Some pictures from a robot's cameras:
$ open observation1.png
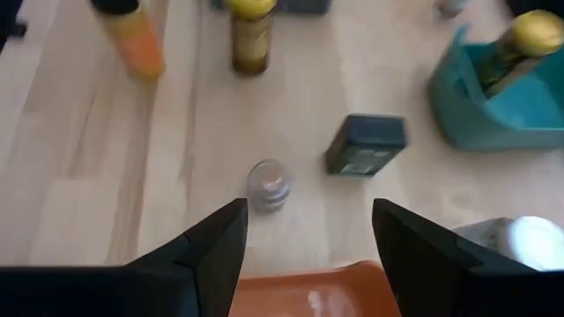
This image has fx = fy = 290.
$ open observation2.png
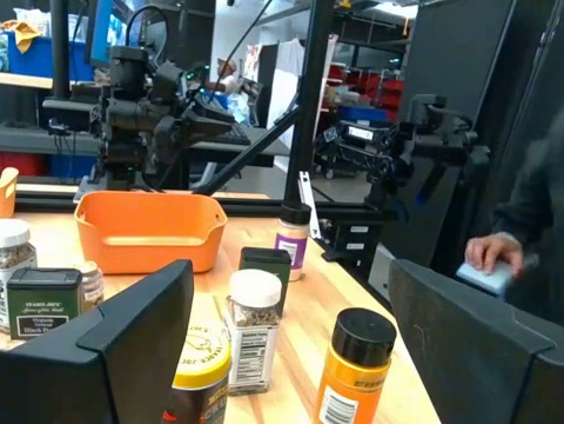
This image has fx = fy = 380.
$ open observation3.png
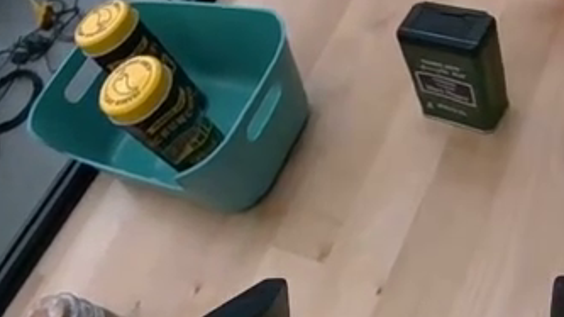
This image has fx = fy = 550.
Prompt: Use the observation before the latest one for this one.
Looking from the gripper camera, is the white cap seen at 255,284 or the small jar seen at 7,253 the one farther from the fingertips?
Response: the small jar

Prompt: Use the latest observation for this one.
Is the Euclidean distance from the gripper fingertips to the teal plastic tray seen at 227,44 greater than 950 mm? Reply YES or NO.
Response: NO

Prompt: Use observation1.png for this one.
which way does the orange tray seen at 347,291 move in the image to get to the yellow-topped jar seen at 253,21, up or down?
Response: up

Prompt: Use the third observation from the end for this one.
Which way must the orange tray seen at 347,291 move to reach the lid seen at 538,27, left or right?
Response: right

